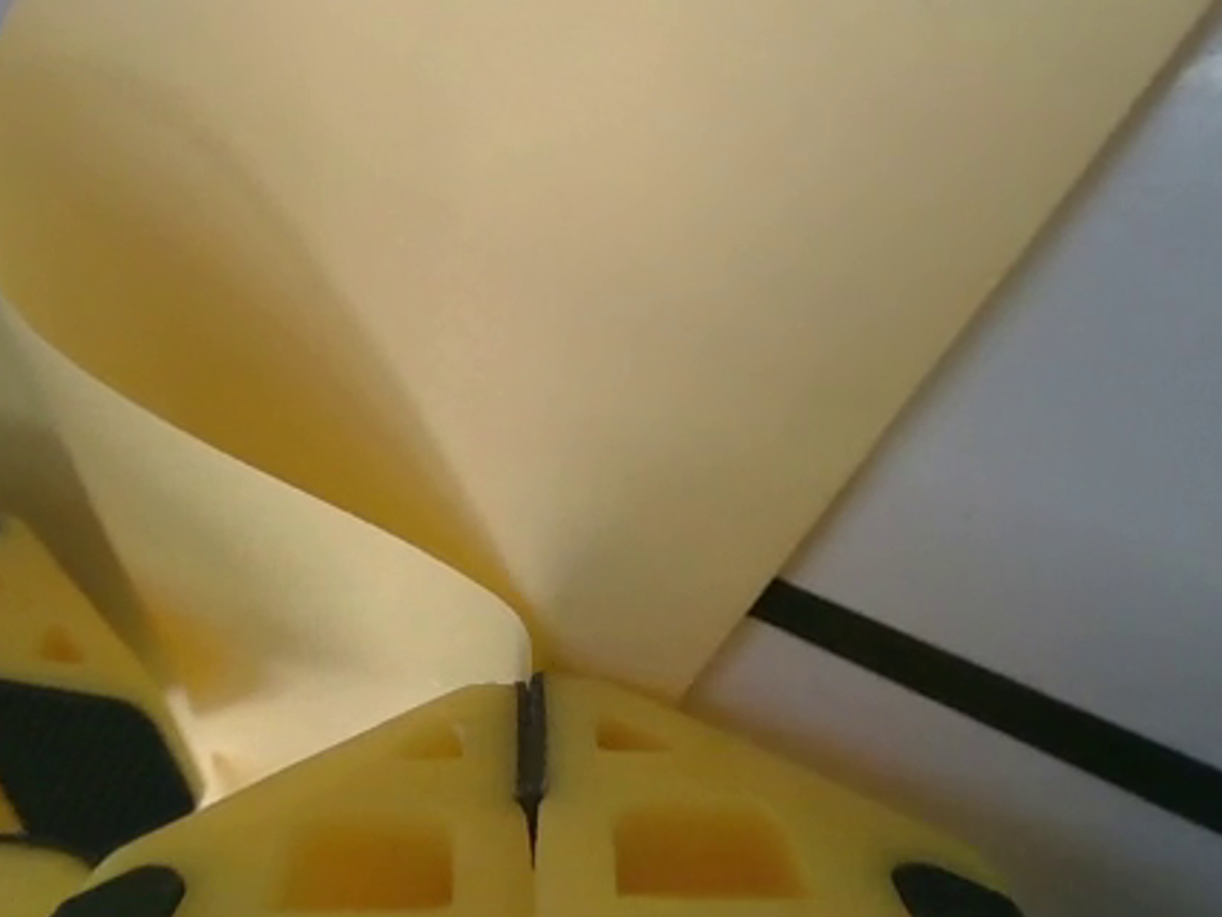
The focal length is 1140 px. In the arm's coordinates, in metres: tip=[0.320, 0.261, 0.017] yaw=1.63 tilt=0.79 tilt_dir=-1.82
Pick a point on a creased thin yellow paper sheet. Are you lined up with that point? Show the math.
Creased thin yellow paper sheet: at (556, 50)
Going straight down, the gripper lands at: (580, 716)
Gap right in the picture ~ 0.000 m
Gap up in the picture ~ 0.055 m
Picture right, in the arm's axes = (cos(yaw), sin(yaw)) = (cos(1.63), sin(1.63)) = (-0.059, 0.998)
Picture up, in the arm's axes = (-sin(yaw), cos(yaw)) = (-0.998, -0.059)
Move = gap right * picture right + gap up * picture up = 0.000 * (-0.059, 0.998) + 0.055 * (-0.998, -0.059) = (-0.055, -0.003) m
New position = tip + move = (0.320, 0.261) + (-0.055, -0.003) = (0.265, 0.258) m
Distance to move = sqrt((-0.055)**2 + (-0.003)**2) = 0.055 m
Lined up (within 0.02 m)? 0.055 >= 0.02, so no
